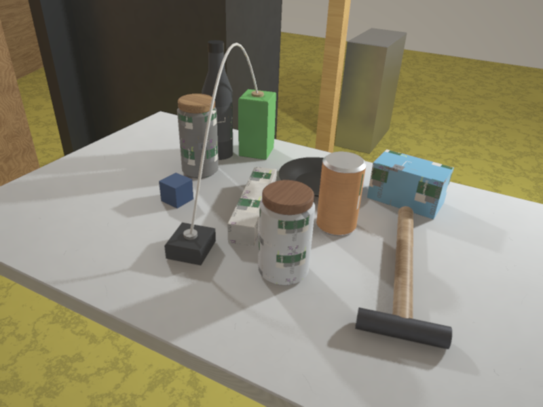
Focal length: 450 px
What's the straight distance from the cube at (176,190) over to the bottle at (220,98), in millimeters?

222

What depth would a depth sensor at the camera report for the box at (409,182), in millimeters?

772

Need depth of the bottle at (220,98) from the camera. [millimeters]

873

Check: pixel (360,334) nearer than 800 millimetres to camera?

Yes

